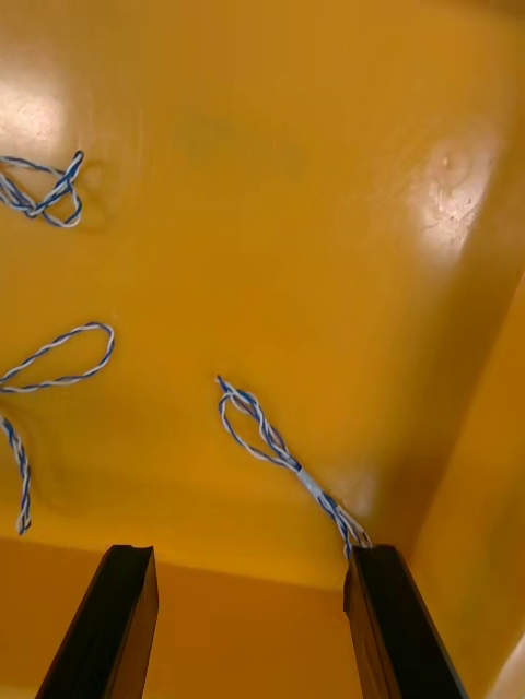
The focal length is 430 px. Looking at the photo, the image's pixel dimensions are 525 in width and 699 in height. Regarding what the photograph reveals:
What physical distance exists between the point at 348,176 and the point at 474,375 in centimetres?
10.5

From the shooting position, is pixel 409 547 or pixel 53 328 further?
pixel 409 547

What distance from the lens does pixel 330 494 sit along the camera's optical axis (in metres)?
0.211

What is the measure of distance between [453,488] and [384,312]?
91mm

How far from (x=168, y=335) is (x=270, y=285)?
48mm

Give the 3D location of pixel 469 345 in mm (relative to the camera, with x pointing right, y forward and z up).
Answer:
(96, 191, 2)

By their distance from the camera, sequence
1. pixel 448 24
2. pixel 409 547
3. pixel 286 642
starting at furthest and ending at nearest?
1. pixel 409 547
2. pixel 286 642
3. pixel 448 24

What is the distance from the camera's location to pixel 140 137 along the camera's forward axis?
16.4 centimetres

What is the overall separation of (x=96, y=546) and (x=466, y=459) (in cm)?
18.4

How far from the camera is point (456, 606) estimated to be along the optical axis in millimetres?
185

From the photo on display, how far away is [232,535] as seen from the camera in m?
0.216

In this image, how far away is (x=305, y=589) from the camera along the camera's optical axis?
0.738 feet

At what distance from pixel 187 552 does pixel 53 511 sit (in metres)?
0.069

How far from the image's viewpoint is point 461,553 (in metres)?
0.189

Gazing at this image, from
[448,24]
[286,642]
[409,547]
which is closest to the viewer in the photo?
[448,24]

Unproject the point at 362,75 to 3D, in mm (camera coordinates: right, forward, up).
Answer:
(41, 161, 103)

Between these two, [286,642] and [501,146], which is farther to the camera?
[286,642]

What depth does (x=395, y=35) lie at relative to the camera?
0.157m

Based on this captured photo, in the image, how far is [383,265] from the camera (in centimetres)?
18.0

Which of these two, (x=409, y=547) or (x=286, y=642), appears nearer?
(x=286, y=642)

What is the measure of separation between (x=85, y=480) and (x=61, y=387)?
0.048 meters

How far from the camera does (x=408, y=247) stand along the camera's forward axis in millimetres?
179

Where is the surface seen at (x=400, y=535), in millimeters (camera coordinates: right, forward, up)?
(75, 219, -95)
